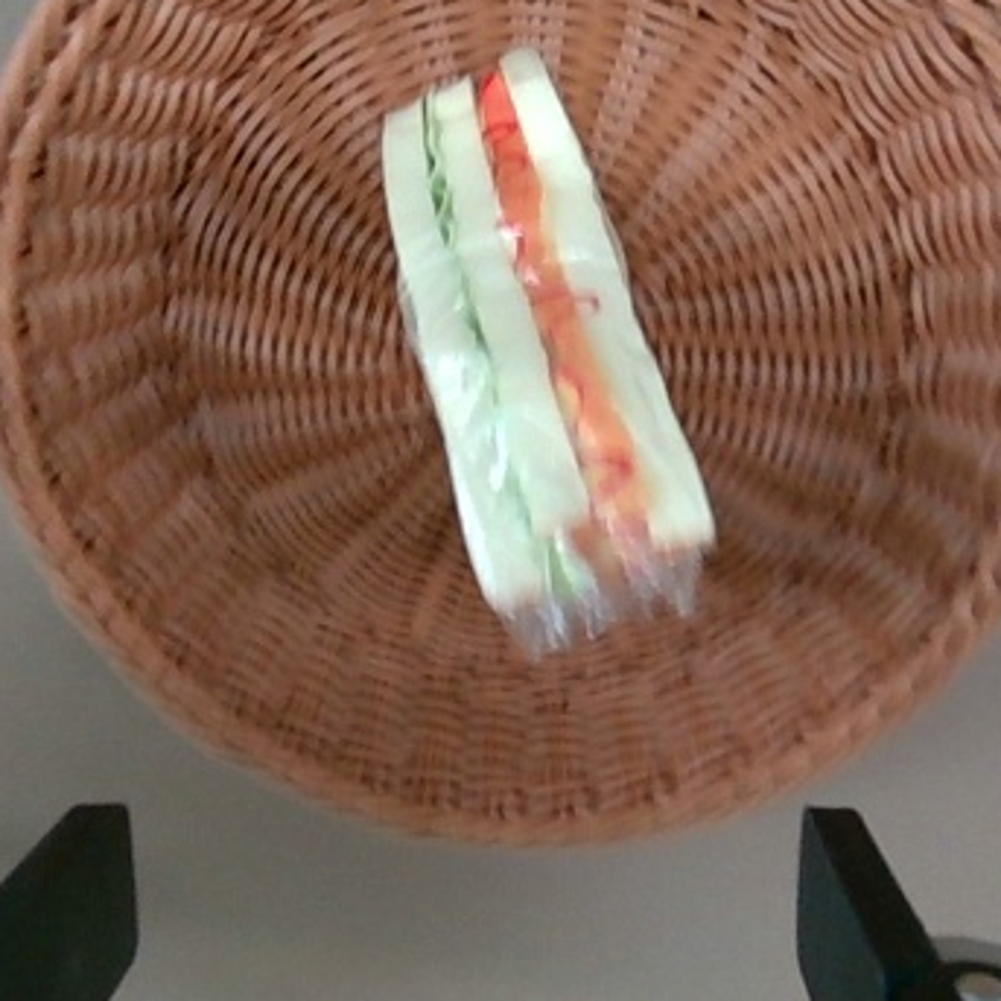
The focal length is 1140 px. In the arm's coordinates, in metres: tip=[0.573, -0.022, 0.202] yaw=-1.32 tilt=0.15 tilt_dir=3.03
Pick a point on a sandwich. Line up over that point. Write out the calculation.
Sandwich: pixel (547, 348)
Going straight down, the gripper lands at: (516, 616)
Gap right in the picture: about 0.005 m
Gap up in the picture: about 0.047 m
Picture right, in the arm's axes = (cos(yaw), sin(yaw)) = (cos(-1.32), sin(-1.32)) = (0.248, -0.969)
Picture up, in the arm's axes = (-sin(yaw), cos(yaw)) = (0.969, 0.248)
Move = gap right * picture right + gap up * picture up = 0.005 * (0.248, -0.969) + 0.047 * (0.969, 0.248) = (0.047, 0.007) m
New position = tip + move = (0.573, -0.022) + (0.047, 0.007) = (0.620, -0.015) m
Distance to move = sqrt(0.047^2 + 0.007^2) = 0.048 m
Lined up to begin with (within 0.02 m)? 0.048 >= 0.02, so no
